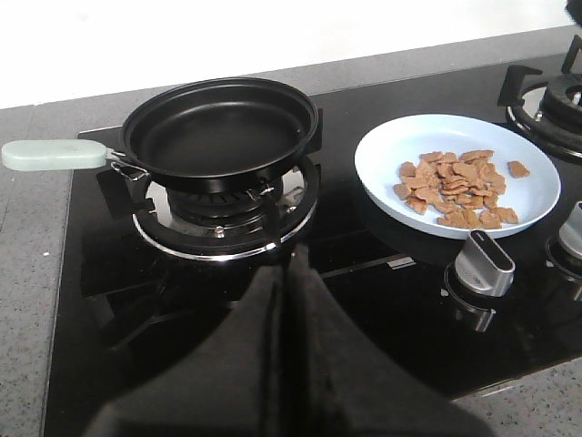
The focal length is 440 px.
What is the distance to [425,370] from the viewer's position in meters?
0.297

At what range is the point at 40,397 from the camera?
0.961 ft

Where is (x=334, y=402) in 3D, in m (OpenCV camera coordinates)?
(0.006, 0.029, 0.063)

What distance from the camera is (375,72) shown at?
658 millimetres

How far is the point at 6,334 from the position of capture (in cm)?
33.0

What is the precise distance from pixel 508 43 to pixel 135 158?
65.1 cm

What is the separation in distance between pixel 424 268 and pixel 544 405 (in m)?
0.122

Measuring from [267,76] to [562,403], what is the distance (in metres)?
0.526

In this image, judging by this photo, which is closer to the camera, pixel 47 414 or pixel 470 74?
pixel 47 414

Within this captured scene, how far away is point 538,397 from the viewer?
28.4cm

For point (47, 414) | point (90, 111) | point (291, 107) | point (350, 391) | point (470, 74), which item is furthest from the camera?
point (470, 74)

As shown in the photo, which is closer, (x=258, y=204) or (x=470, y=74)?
(x=258, y=204)

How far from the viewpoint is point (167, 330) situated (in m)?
0.325

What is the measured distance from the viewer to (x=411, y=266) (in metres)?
0.367

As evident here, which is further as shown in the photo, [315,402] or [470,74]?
[470,74]

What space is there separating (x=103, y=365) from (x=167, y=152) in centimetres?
17.3

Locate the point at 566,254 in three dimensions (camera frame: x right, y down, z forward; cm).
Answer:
(21.9, 4.5, 35.9)

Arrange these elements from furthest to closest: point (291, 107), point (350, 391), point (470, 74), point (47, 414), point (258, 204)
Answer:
1. point (470, 74)
2. point (291, 107)
3. point (258, 204)
4. point (47, 414)
5. point (350, 391)

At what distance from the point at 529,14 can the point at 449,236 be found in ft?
1.879

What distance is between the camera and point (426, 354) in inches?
12.03

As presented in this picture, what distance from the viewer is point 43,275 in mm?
373

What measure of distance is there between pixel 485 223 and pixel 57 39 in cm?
53.6

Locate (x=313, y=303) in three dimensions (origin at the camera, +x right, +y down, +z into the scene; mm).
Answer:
(5, 23, 96)
